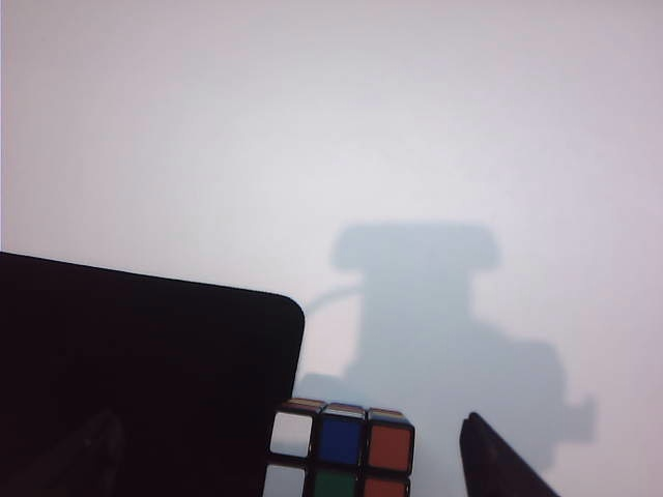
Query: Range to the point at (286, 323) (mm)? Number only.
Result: 250
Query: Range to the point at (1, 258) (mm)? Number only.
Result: 267
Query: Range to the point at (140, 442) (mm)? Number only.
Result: 238
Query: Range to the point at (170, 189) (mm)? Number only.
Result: 276
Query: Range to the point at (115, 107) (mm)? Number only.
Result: 292
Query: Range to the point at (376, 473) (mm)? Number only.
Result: 179
